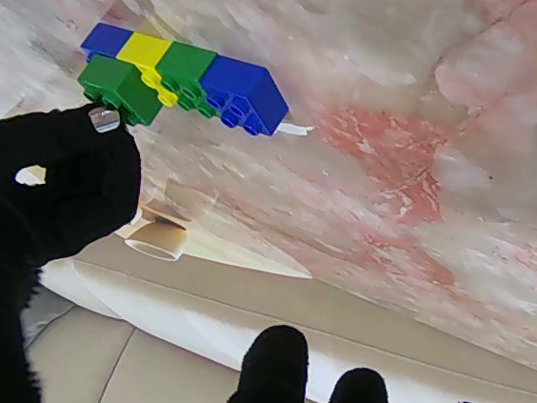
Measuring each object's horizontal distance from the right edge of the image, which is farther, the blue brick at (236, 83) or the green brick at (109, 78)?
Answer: The green brick.
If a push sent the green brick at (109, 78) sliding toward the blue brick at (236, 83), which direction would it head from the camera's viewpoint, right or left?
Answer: Right.
